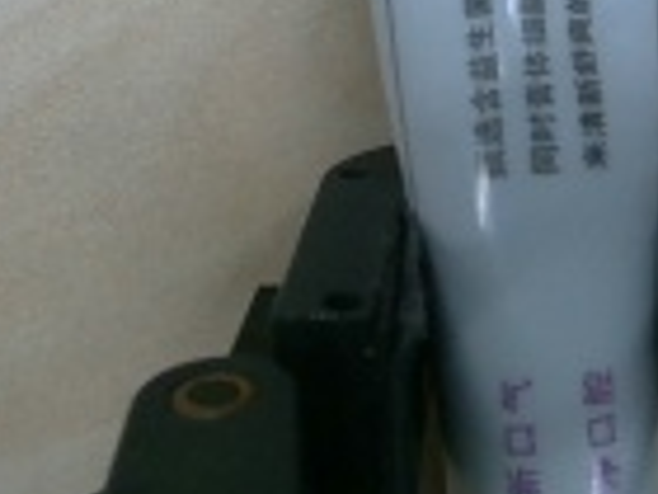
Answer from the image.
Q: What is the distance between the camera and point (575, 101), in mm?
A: Looks like 75 millimetres.
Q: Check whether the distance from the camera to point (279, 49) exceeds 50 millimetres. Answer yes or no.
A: yes
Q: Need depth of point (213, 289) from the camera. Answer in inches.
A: The camera is 4.4 inches from point (213, 289).
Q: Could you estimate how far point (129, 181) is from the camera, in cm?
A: Point (129, 181) sits about 10.8 centimetres away.
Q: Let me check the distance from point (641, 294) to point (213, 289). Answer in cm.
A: Around 4.8 centimetres, point to point.
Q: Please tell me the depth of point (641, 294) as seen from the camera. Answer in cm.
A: Looks like 8.0 centimetres.
